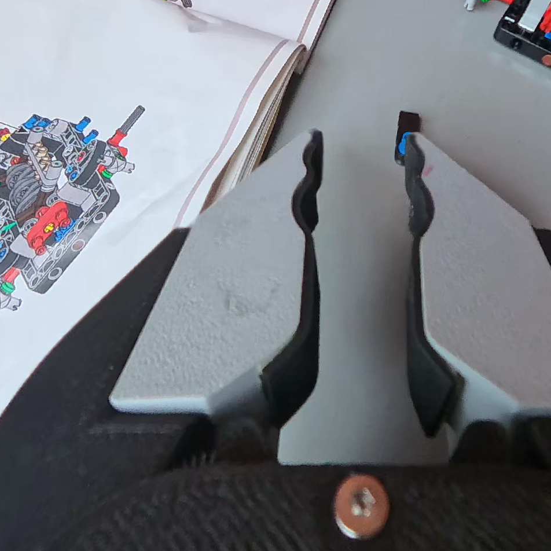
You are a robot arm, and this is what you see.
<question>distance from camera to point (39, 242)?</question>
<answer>18 cm</answer>
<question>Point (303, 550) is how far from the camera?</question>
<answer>5 cm</answer>
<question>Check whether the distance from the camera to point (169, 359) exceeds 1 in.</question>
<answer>Yes</answer>
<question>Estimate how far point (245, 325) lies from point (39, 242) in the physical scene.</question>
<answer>12 cm</answer>
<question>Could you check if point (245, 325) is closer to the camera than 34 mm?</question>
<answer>No</answer>
